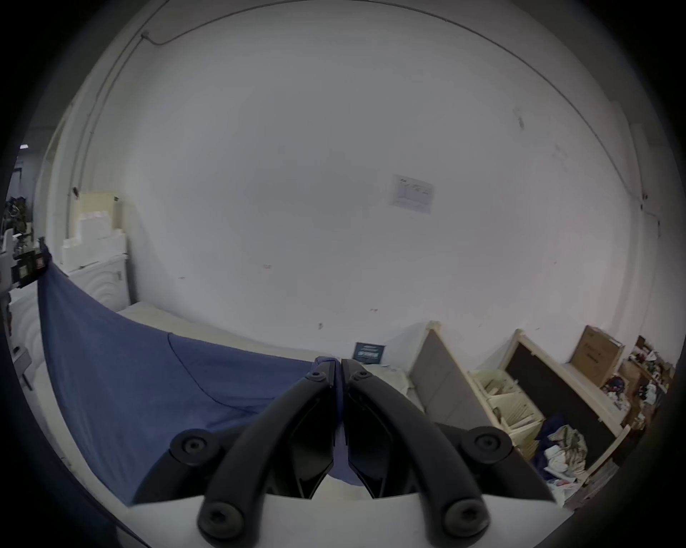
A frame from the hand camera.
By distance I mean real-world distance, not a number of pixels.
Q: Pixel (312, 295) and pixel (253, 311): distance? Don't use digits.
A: Three hundred seventy-seven millimetres.
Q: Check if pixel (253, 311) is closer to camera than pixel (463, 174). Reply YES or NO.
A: NO.
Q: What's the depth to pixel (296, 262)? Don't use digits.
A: One thousand thirty-nine millimetres.
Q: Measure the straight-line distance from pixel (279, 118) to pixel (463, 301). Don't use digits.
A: One thousand four hundred seventy-three millimetres.
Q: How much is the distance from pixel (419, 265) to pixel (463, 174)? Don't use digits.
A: Five hundred seventy-six millimetres.
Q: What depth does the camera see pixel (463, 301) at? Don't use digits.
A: One thousand sixty-six millimetres.
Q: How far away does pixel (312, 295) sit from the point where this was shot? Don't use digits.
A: One thousand eighty millimetres.
